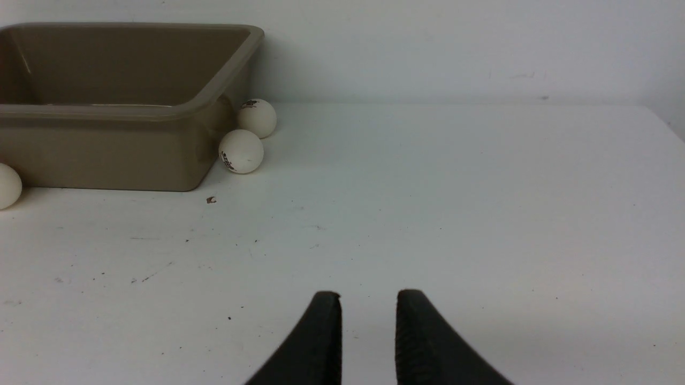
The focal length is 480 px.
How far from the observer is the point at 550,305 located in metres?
0.319

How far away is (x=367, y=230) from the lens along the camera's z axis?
38.8 centimetres

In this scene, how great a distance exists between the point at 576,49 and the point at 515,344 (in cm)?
39.7

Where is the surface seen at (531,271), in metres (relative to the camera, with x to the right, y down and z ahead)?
(0.127, 0.050, 0.345)

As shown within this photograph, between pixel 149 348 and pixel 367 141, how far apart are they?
0.971 feet

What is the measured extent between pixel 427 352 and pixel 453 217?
32.2cm

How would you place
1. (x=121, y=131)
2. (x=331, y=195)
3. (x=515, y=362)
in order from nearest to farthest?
(x=515, y=362) → (x=121, y=131) → (x=331, y=195)

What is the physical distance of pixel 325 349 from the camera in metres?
0.087

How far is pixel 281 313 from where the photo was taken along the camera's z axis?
32.0cm

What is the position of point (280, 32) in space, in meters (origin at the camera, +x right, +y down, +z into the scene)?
(-0.084, -0.194, 0.561)

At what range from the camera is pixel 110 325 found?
316 mm

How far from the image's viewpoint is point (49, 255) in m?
0.375

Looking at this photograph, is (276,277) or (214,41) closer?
(276,277)

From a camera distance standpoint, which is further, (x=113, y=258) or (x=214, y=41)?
(x=214, y=41)

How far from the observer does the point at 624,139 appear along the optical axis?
0.499m

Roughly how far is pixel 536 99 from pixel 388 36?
196 mm

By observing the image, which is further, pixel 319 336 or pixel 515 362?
pixel 515 362

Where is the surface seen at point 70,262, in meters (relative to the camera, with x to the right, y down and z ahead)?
(-0.212, 0.046, 0.367)

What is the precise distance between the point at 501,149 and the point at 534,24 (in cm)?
16.1

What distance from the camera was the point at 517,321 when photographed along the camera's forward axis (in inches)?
12.16

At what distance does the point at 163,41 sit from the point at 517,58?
15.81 inches

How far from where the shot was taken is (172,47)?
0.545 m

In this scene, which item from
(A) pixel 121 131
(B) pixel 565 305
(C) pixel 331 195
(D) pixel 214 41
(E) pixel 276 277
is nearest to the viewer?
(B) pixel 565 305
